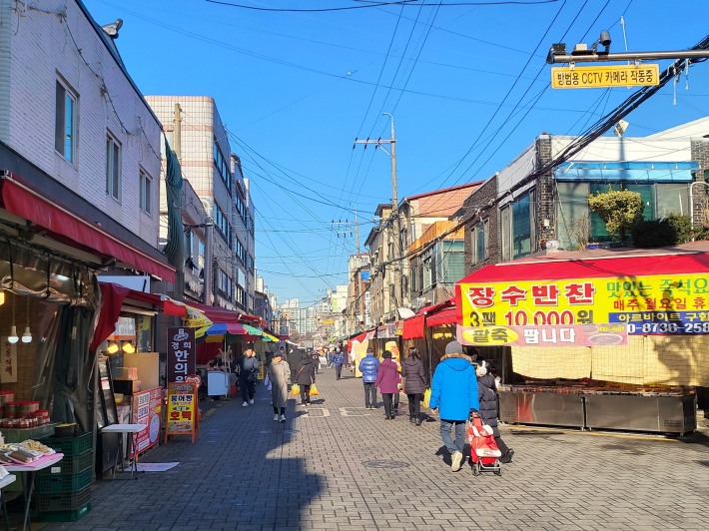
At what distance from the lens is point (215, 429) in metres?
14.6

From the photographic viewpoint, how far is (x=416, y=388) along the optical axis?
15.2m

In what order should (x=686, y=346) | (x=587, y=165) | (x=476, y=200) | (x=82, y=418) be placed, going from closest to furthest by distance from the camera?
(x=82, y=418) < (x=686, y=346) < (x=587, y=165) < (x=476, y=200)

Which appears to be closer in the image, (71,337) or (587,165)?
(71,337)

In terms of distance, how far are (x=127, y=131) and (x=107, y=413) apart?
10.8 metres

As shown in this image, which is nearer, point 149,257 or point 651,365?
point 149,257

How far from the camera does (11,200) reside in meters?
4.72

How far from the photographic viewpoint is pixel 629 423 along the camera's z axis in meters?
12.5

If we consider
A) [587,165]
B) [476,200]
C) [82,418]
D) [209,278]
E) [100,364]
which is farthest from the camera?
[209,278]

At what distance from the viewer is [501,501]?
752 cm

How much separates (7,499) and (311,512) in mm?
3258

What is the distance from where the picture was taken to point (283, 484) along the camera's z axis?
852 centimetres

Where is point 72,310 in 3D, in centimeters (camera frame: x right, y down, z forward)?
(-357, 57, 822)

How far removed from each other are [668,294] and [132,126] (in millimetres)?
14607

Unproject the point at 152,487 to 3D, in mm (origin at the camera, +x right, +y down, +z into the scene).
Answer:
(-2637, 2898, 8477)

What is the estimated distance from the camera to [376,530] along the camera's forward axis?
6.32 metres

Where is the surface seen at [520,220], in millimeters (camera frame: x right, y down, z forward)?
(5804, -1586, 22688)

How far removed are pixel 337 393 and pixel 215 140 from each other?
70.3 feet

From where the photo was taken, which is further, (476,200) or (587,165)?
(476,200)

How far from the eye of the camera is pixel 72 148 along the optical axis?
44.9 feet

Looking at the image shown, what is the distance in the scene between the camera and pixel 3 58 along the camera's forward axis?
1034 centimetres

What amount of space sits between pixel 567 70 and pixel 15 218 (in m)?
6.51

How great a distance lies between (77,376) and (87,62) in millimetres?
8813
